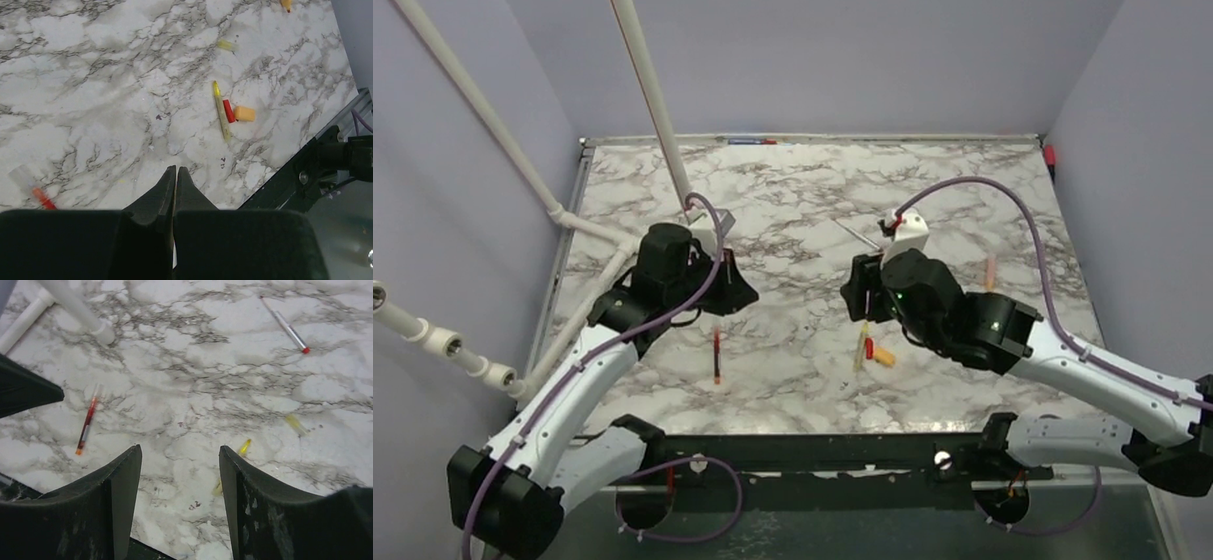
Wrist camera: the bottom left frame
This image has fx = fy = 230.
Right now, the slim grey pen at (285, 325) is 34.6cm from the gripper tips.
